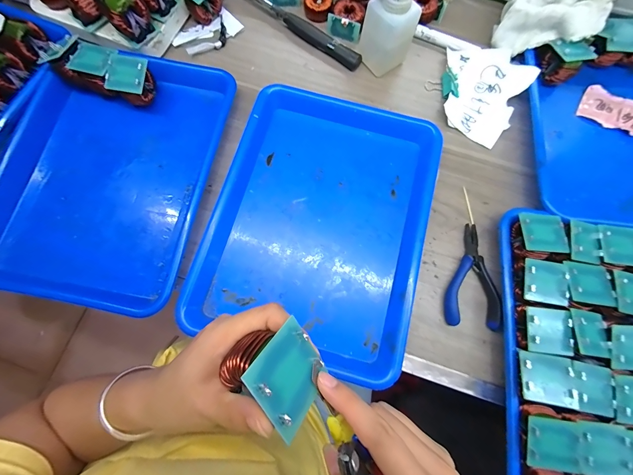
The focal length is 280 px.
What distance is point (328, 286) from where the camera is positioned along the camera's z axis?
1.107 feet

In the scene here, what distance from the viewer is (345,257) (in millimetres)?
347

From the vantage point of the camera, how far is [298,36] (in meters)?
0.44

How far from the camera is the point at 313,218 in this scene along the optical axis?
1.178 ft

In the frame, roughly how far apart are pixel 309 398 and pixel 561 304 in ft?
0.99

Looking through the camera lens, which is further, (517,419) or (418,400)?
(418,400)

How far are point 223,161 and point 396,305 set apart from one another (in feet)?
0.96

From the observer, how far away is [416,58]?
0.43 meters

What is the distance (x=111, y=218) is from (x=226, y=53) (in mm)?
296

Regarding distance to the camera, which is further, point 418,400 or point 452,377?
point 418,400

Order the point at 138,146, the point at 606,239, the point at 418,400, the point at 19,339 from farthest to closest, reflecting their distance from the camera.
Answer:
the point at 19,339 > the point at 418,400 > the point at 138,146 > the point at 606,239

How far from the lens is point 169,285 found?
1.016 ft

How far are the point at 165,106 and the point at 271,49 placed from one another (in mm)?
184

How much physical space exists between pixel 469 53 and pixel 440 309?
38.7 cm

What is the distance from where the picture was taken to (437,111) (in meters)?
0.41

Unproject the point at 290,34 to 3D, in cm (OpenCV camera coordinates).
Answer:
(-4.1, -32.3, 44.1)

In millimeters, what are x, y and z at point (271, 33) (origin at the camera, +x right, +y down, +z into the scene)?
(-72, -324, 440)

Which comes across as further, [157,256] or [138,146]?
[138,146]

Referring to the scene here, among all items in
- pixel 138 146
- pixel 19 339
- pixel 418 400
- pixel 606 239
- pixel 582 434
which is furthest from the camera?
pixel 19 339

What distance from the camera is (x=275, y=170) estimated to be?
0.38 m

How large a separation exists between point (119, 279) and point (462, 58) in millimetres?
569

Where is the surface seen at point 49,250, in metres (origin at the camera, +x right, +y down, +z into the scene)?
(-0.329, 0.015, 0.341)

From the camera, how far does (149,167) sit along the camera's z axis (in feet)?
1.22
